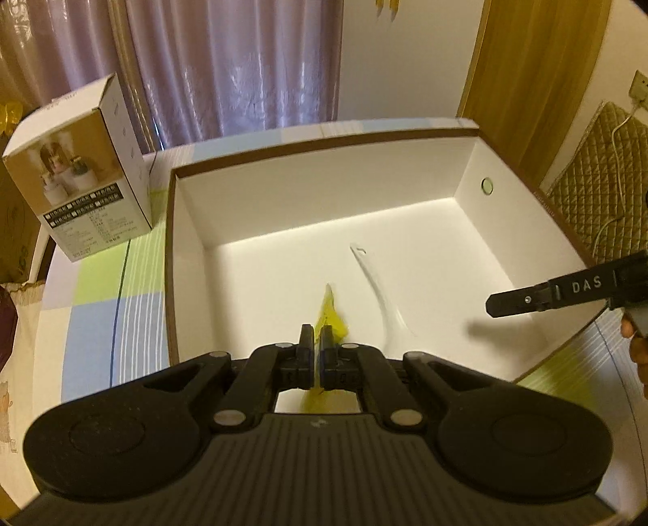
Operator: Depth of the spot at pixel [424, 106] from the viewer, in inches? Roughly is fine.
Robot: The camera is 26 inches from the spot at pixel [424, 106].
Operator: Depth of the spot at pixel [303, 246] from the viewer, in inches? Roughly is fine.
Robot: The camera is 13 inches from the spot at pixel [303, 246].
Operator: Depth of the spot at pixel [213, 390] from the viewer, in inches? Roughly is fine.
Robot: The camera is 3 inches from the spot at pixel [213, 390].
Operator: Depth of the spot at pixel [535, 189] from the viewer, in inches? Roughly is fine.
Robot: The camera is 10 inches from the spot at pixel [535, 189].
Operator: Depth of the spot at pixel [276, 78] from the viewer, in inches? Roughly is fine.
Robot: The camera is 46 inches from the spot at pixel [276, 78].
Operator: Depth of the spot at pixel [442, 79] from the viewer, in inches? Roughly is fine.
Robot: The camera is 22 inches from the spot at pixel [442, 79].
